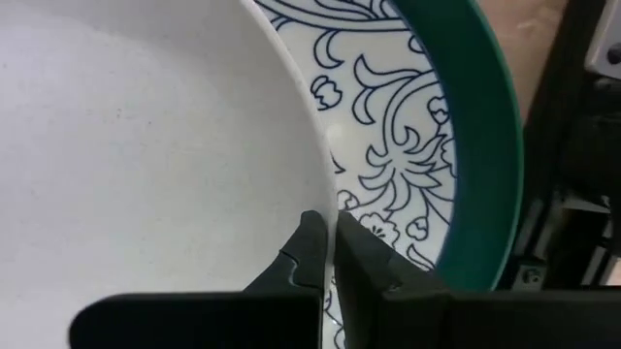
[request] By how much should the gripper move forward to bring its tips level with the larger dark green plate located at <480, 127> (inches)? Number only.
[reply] 1.7
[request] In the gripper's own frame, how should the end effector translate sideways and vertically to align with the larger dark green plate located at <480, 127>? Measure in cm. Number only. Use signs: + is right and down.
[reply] [6.7, -2.5]
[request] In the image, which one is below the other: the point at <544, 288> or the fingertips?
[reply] the point at <544, 288>
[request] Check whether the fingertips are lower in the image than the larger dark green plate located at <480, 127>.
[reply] yes
